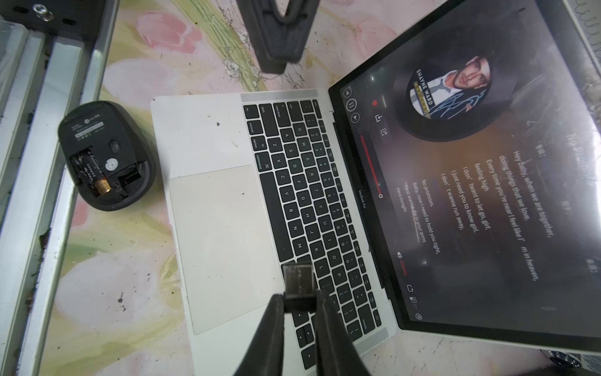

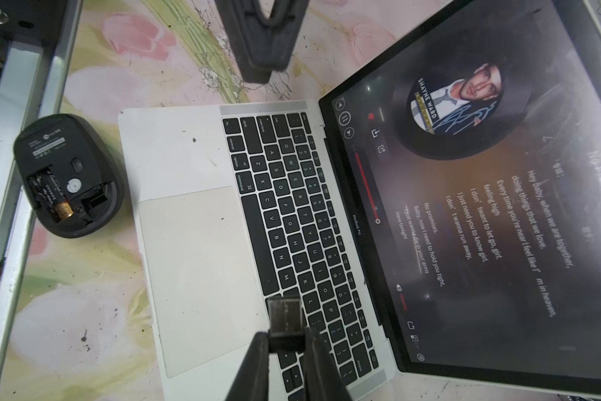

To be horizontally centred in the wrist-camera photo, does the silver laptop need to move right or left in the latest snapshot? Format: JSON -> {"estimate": "left"}
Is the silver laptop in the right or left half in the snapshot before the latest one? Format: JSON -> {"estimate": "right"}
